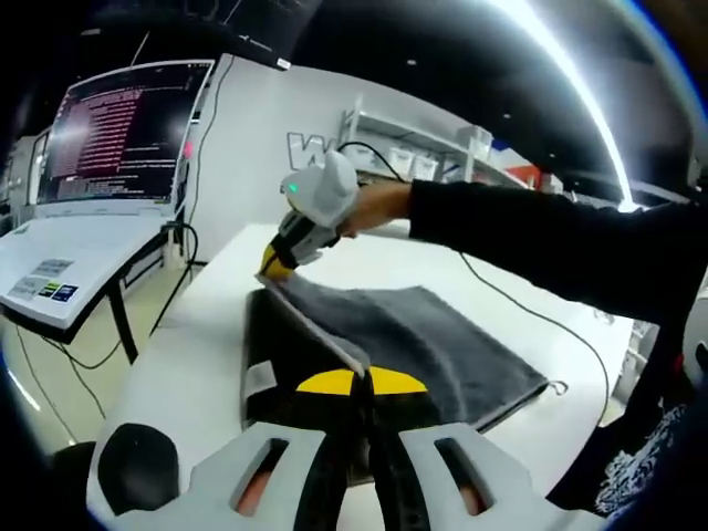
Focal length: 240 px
the white counter near column 210, row 332 distance from lens: 24 cm.
pixel column 207, row 221 depth estimate: 224 cm.
sensor-to-pixel column 420, row 164 distance: 224 cm.
pixel column 454, row 117/pixel column 224, row 293 closer to camera: Pixel column 224, row 293.
nearest pick (pixel column 347, row 217, pixel column 157, row 280): Pixel column 347, row 217.
distance between the white counter near column 210, row 332 and pixel column 224, row 293: 11 cm.
pixel column 352, row 216 z distance from camera: 29 cm.
